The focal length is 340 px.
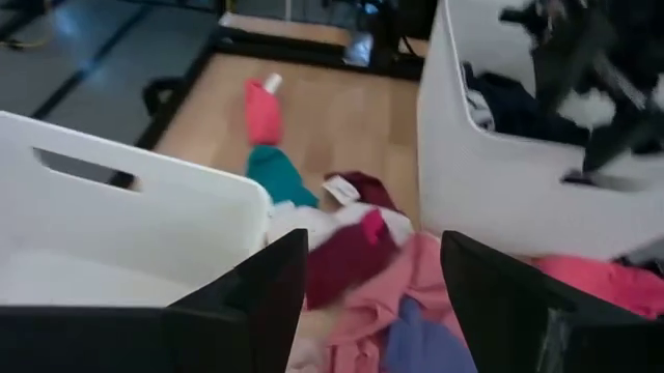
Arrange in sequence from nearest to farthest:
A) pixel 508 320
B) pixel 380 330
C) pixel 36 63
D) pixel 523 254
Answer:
pixel 508 320 → pixel 380 330 → pixel 523 254 → pixel 36 63

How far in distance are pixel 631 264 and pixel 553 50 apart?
0.368 m

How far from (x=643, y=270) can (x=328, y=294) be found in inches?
16.13

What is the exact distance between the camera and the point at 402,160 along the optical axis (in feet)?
1.895

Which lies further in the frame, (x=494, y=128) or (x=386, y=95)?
(x=386, y=95)

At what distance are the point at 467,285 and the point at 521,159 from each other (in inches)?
11.11

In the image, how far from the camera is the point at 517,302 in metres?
0.066

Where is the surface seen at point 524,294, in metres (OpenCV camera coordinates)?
(0.036, 0.020, 0.064)

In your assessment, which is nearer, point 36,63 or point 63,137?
point 63,137

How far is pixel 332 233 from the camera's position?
425mm

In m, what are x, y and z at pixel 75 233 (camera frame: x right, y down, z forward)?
(-0.266, 0.045, 0.340)

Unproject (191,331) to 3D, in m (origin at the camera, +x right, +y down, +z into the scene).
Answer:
(-0.018, 0.018, 0.043)

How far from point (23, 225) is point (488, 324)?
443 mm

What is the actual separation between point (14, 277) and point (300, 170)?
368mm

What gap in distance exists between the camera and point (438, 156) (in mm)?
424

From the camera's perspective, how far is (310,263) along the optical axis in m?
0.395

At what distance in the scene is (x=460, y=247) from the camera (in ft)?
0.292

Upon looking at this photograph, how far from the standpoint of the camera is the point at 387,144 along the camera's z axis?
0.599 meters

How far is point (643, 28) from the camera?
0.847ft

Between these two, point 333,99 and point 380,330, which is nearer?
point 380,330

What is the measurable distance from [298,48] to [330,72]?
10.5 centimetres

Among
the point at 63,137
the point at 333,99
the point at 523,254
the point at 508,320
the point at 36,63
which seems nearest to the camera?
the point at 508,320

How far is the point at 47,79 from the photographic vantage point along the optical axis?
6.409 feet
